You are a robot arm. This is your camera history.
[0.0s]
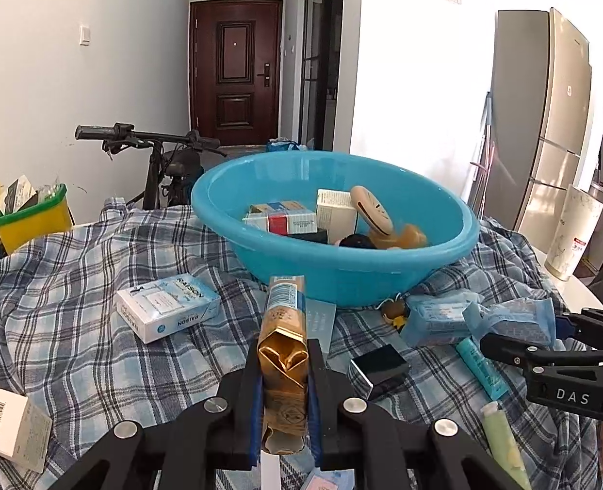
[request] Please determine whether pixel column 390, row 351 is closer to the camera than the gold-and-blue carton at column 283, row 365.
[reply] No
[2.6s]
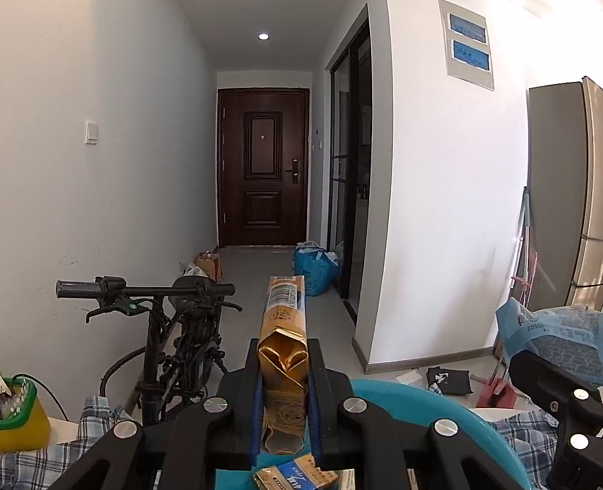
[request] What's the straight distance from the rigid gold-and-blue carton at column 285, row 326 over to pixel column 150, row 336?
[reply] 25.7 inches
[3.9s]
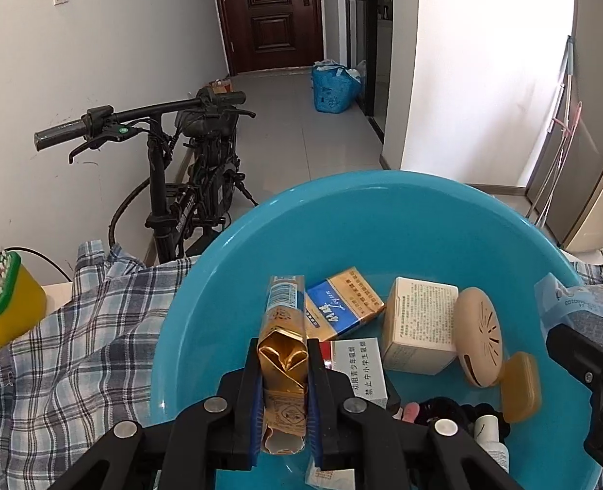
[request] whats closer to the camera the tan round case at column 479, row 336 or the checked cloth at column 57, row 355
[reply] The tan round case
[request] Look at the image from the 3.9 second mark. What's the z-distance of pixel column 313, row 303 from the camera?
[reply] 10.1 inches
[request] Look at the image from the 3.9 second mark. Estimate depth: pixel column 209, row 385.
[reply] 6.7 inches
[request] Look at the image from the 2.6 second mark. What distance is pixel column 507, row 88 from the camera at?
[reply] 48.7 inches
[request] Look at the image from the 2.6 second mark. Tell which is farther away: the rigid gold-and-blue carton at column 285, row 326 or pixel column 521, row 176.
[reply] Pixel column 521, row 176
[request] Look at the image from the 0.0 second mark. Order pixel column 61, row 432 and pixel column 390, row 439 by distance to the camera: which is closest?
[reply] Pixel column 390, row 439
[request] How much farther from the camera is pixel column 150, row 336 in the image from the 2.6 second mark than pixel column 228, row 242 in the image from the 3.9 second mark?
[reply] 15.7 inches
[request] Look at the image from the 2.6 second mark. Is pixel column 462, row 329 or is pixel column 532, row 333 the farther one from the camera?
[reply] Pixel column 462, row 329
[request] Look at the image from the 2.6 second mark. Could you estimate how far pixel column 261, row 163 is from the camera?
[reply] 152.3 inches
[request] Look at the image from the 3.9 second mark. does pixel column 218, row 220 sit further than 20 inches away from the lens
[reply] Yes
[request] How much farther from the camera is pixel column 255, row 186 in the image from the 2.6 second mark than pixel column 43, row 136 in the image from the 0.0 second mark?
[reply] 128.7 inches
